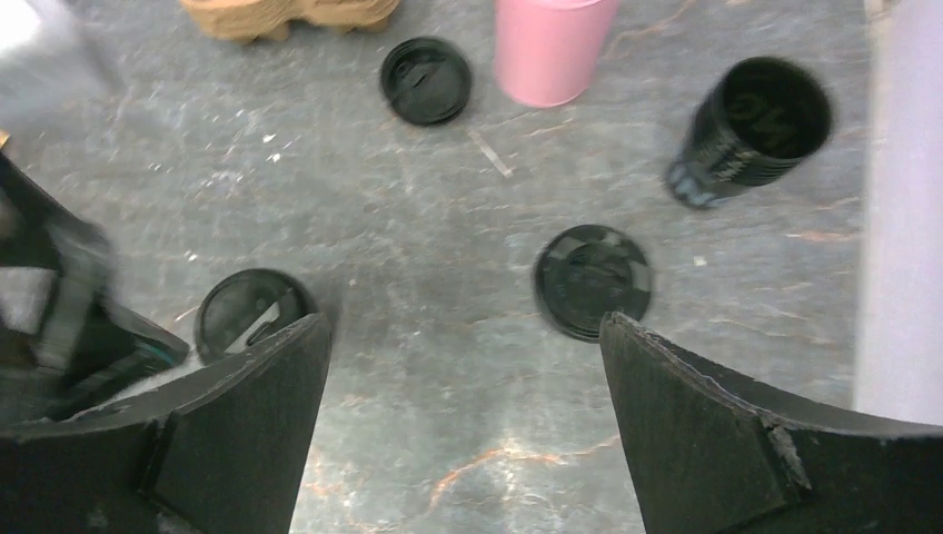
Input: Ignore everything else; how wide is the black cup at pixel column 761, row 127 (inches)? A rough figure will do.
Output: 3
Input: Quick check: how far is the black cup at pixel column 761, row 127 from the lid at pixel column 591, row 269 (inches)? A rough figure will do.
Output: 8
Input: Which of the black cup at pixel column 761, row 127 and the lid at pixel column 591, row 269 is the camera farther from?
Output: black cup
